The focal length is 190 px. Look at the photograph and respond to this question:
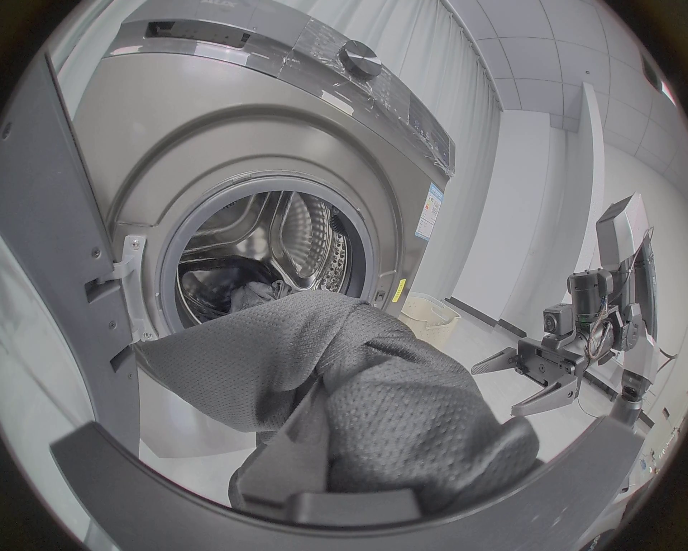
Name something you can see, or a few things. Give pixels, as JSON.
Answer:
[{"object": "cloth", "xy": [345, 386]}]

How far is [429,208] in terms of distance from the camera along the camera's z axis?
0.342 metres

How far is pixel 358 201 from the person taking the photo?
0.255m

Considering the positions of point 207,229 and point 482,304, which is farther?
point 482,304

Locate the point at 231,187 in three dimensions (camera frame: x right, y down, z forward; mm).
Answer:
(-110, -87, 157)

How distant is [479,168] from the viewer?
153.3 centimetres

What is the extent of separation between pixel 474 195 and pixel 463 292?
1213mm

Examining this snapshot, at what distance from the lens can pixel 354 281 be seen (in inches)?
13.60

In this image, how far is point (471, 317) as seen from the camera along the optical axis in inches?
77.58

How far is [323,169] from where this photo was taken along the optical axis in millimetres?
208

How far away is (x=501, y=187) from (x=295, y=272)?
8.709 feet

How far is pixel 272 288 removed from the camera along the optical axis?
0.422 m

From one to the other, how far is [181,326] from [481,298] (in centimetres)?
266.3

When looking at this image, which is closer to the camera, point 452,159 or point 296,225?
point 452,159

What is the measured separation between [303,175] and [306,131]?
0.171 feet

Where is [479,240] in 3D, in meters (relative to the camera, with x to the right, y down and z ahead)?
(1.743, -0.429, 1.992)

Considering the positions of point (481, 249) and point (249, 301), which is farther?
point (481, 249)

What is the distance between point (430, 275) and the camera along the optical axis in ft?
5.438
